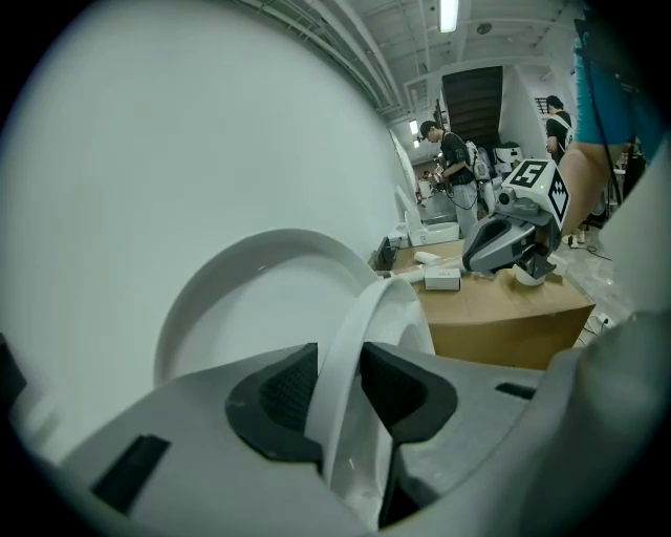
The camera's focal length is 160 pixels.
**Of pixel (222, 288) and pixel (310, 176), which lies nearer to the camera?
1) pixel (310, 176) 2) pixel (222, 288)**
2

**Can you estimate how far pixel (310, 176) is from pixel (201, 321)?
1) 24.3 inches 2) 17.2 inches**
1

**So how far away from us is pixel (439, 276) in this picture?
1) 9.0 inches 2) 17.9 inches**
2

**Where along the depth axis is pixel (257, 191), counting from the camera?
1) 15.0 inches 2) 21.5 inches 3) 30.7 inches 4) 10.5 inches**
1

**distance from camera to pixel (245, 150)?
1) 23.6 inches 2) 13.8 inches 3) 8.1 inches**
2

**From pixel (439, 276), how far is pixel (230, 222)?
1) 5.0 inches 2) 10.9 inches 3) 23.8 inches**
3

